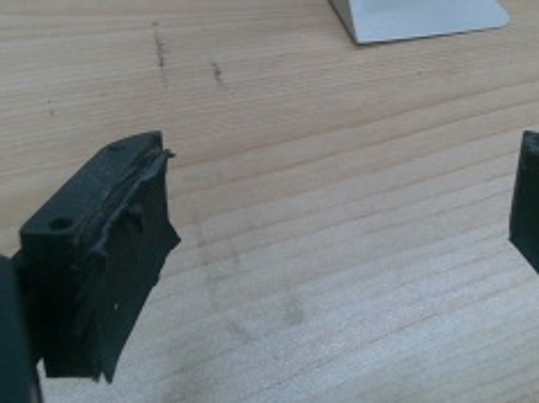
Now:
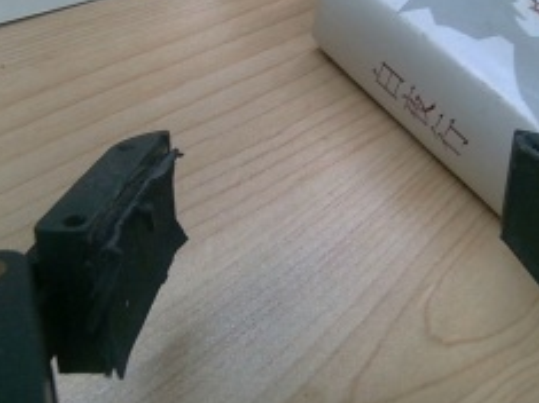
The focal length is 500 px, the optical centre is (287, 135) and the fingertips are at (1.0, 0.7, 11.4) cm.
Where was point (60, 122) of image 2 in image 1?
[475, 126]
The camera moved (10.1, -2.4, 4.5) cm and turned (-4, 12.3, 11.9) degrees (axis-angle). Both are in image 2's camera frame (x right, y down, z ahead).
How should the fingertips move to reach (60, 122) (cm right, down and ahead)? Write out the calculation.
Match in image 1: (475, 126)
Lens distortion: small
Without the rotation = (475, 126) rotated by (4, -12.3, -11.9) degrees = (352, 66)
Parallax in x = 352 − 60 = 292 px
Pixels from centre = 352 − 287 = 65 px
Depth = (focal length × move right − pixels from centre × move ahead) ÷ parallax = (500 × 10.1 − 65 × 4.5) ÷ 292 = (5050 − 292.5) ÷ 292 = 4757.5 ÷ 292 = 16.3 cm
Right of the camera = (x − centre x) × depth ÷ focal length = (60 − 287) × 16.3 ÷ 500 = -7.4 cm
Down from the camera = (y − centre y) × depth ÷ focal length = (122 − 135) × 16.3 ÷ 500 = -0.4 cm
Offset = (right, down, depth) − fingertips = (-7.4, -0.4, 16.3) − (1.0, 0.7, 11.4) = (-8.4, -1.1, 4.9) cm
Between the fingers? no
